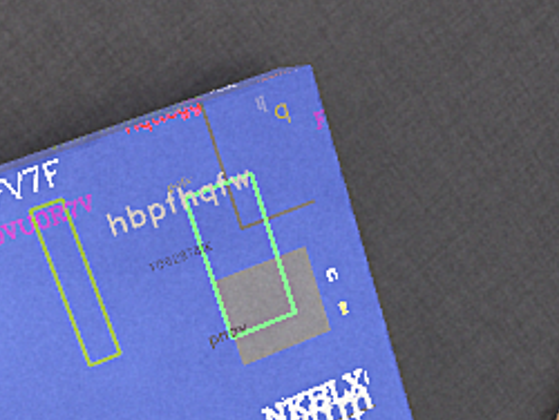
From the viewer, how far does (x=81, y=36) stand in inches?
5.49

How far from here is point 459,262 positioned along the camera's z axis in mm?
176

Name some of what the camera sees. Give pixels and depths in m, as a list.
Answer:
- box (74, 376): 0.129 m

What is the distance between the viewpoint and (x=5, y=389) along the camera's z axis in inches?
4.91

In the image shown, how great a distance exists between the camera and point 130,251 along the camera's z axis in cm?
12.8

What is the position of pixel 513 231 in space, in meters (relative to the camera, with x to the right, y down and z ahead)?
(0.056, 0.005, 0.180)

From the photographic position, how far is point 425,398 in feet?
0.589

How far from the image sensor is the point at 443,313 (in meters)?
0.177

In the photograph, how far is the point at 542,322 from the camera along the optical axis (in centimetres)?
18.7

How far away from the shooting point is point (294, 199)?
0.137 metres
